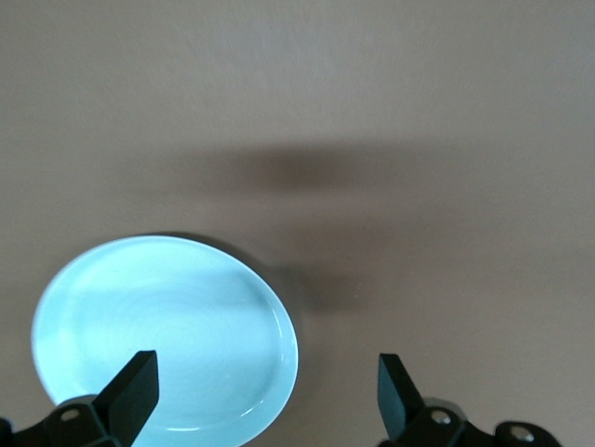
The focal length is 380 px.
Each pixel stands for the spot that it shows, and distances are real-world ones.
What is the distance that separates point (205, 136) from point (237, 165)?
0.027m

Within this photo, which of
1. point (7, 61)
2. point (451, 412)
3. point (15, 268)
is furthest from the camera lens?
point (15, 268)

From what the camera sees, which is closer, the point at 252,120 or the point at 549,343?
the point at 252,120

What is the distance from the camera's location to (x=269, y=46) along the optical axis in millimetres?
227

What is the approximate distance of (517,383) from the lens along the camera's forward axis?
0.969 feet

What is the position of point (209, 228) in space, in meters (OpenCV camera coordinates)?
(-0.061, 0.004, 0.257)

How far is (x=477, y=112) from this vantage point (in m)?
0.240

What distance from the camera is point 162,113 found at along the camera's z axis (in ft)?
0.775

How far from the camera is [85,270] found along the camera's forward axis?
0.259 metres

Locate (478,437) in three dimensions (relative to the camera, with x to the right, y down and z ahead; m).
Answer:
(0.050, 0.059, 0.103)

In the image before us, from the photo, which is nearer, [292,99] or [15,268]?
[292,99]

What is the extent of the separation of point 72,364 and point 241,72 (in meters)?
0.244

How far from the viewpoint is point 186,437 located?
295mm

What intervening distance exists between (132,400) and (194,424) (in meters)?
0.199

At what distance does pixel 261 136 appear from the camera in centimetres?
24.1

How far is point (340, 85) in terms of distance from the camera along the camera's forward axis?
0.234 meters

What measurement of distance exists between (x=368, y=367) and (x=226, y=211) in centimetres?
16.1

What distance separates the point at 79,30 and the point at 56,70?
2.8 cm

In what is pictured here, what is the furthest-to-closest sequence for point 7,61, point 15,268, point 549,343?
point 549,343
point 15,268
point 7,61

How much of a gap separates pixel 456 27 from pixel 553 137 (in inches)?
3.81

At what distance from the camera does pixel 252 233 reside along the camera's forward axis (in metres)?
0.259

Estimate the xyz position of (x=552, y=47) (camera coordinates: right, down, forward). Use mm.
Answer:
(157, -109, 231)

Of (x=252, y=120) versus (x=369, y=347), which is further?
(x=369, y=347)
